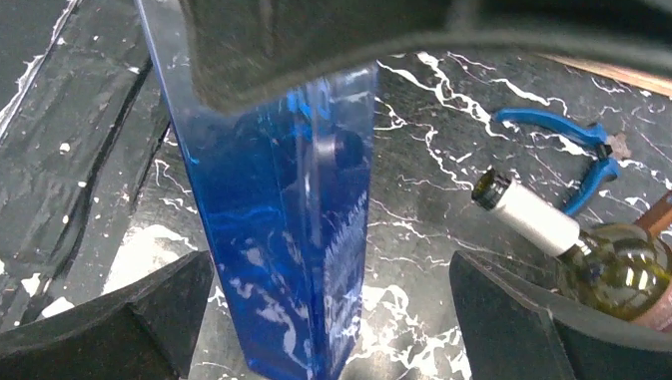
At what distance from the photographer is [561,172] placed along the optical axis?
15.97 inches

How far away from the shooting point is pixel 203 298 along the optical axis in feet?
0.465

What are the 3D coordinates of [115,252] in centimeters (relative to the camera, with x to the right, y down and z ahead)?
(-15.5, 4.4, 30.0)

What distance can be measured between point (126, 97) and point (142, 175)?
62mm

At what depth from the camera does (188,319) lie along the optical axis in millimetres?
125

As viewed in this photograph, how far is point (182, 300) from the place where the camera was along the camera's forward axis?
12.0 centimetres

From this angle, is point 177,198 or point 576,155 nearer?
point 177,198

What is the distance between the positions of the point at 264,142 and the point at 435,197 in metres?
0.255

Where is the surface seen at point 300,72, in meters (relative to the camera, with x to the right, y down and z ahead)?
(-0.009, -0.028, 0.103)

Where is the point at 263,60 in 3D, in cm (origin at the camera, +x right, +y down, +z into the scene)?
(-1.8, -3.2, 10.7)

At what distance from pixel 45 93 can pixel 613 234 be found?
0.410 metres

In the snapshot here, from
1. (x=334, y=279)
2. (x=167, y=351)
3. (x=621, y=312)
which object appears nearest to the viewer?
(x=167, y=351)

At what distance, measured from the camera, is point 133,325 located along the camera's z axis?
0.091 metres

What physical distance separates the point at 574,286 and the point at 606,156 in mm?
175

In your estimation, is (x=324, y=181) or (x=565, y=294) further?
(x=565, y=294)

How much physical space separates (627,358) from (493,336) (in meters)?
0.050

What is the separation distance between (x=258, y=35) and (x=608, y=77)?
463 mm

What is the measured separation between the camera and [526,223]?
28.4 cm

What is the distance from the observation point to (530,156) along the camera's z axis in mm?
401

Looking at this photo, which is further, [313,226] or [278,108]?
[313,226]

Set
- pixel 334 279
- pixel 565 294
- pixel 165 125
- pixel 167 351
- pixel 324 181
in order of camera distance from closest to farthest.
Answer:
pixel 167 351, pixel 324 181, pixel 334 279, pixel 565 294, pixel 165 125

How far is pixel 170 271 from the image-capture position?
117mm

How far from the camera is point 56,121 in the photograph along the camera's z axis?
1.018 feet
